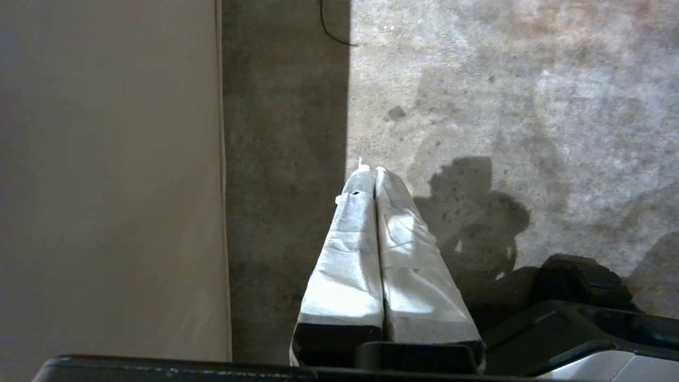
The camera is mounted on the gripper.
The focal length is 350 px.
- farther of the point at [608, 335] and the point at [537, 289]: The point at [537, 289].
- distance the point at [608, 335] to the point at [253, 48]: 51.9 centimetres.
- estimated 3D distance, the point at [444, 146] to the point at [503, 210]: 13.5 centimetres.
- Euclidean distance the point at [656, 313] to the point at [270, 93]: 69.6 centimetres.
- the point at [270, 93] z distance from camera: 49.0 centimetres.
